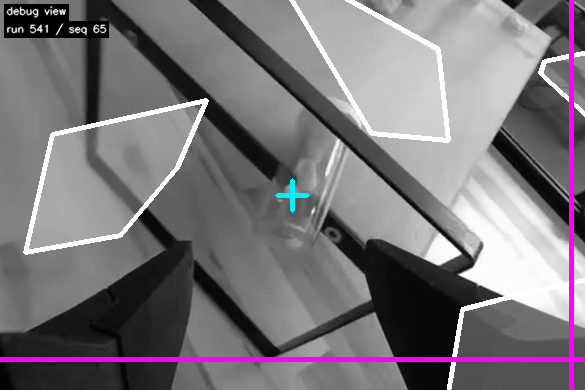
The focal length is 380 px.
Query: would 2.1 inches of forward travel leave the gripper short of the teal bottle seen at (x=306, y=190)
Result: no
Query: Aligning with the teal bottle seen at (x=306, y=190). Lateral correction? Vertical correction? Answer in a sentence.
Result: Correction is 0.4 inches right and 0.3 inches up.
